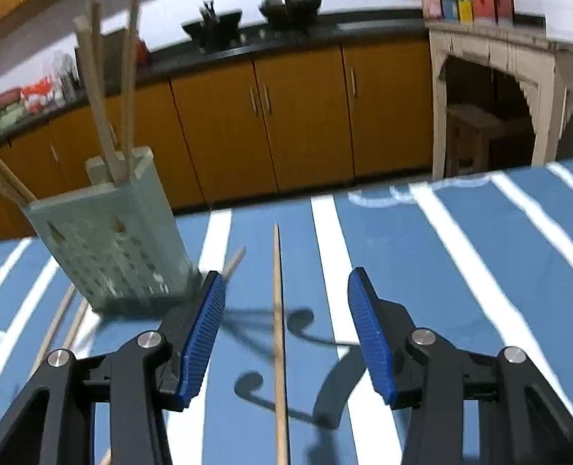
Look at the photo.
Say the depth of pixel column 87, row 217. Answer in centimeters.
22.2
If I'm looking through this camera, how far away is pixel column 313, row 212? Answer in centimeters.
39.7
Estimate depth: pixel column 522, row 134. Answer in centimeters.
97.3
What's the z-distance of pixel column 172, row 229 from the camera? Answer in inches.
11.2
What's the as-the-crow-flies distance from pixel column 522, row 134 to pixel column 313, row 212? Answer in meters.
1.126
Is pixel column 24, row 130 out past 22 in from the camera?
yes
